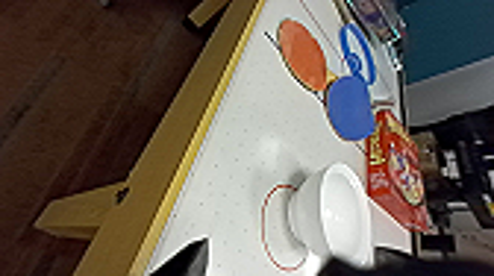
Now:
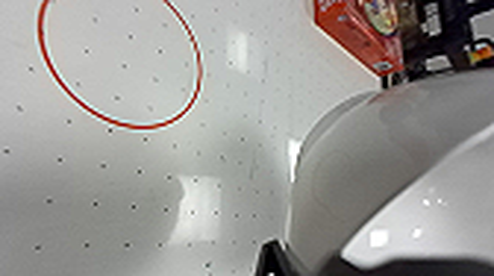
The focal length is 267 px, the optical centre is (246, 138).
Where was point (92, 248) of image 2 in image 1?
out of view
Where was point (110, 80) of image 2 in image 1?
[275, 242]
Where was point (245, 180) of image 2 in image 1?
out of view
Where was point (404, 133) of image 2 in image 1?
out of view
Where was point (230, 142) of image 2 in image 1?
out of view
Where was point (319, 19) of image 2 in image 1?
[371, 192]
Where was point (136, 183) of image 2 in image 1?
out of view
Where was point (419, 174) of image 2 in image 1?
out of view
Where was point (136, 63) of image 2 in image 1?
[286, 232]
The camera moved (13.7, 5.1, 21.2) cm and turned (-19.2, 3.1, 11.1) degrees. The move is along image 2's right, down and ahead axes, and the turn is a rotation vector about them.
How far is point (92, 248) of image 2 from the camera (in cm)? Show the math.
In image 1: out of view, so can't triangulate
Estimated depth ≈ 17.9 cm
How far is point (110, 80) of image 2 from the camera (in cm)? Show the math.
In image 1: (275, 242)
Lens distortion: small
Without the rotation = (275, 242) rotated by (19.2, -3.1, -11.1) degrees = (269, 142)
Disparity in x = 269 - 110 = 159 px
Pixels from centre = 269 - 246 = 23 px
Depth = (focal length · move right - pixels from centre · move ahead) / disparity = (267 · 13.7 - 23 · 21.2) / 159 = (3657.9 - 487.6) / 159 = 3170.3 / 159 = 19.9 cm
